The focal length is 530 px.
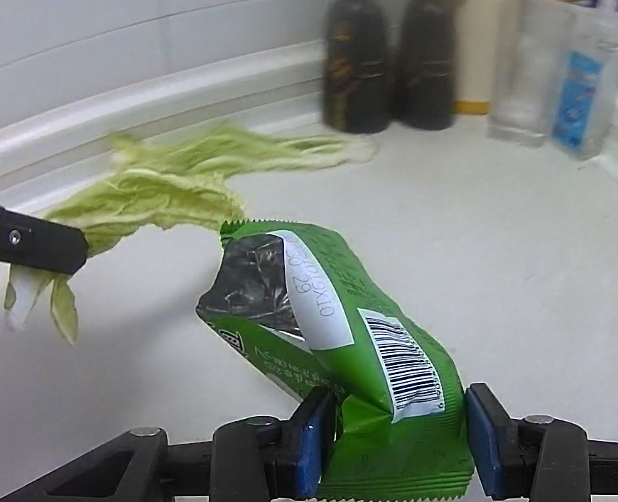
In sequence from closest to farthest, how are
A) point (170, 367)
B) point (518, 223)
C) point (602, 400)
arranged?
point (602, 400) → point (170, 367) → point (518, 223)

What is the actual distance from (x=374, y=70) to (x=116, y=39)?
202 mm

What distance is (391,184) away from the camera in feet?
1.213

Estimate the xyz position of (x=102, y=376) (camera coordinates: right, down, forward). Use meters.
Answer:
(-0.108, 0.062, 0.254)

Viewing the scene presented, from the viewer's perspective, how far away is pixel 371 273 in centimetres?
30.0

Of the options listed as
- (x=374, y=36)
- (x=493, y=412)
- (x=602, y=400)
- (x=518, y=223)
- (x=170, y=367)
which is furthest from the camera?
(x=374, y=36)

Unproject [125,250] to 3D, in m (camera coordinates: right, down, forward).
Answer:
(-0.120, -0.001, 0.332)

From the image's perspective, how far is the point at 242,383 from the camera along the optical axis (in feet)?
0.814

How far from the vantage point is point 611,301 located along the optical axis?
0.269m

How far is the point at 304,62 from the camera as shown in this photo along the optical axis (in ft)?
1.411

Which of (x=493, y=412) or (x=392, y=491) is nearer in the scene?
(x=493, y=412)

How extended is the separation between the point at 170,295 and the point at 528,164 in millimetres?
280

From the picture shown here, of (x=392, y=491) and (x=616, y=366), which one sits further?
(x=616, y=366)

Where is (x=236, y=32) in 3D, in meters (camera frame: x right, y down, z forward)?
(-0.063, -0.175, 0.403)

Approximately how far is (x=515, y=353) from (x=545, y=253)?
0.086 meters

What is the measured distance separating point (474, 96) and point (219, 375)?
325 millimetres

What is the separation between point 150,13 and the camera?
0.365 m

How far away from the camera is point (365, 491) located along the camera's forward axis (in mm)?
124

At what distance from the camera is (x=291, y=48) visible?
428 millimetres

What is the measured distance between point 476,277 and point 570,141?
18.2cm

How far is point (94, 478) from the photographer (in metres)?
0.079

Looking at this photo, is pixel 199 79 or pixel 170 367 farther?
pixel 199 79

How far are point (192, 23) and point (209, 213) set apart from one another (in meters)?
0.234
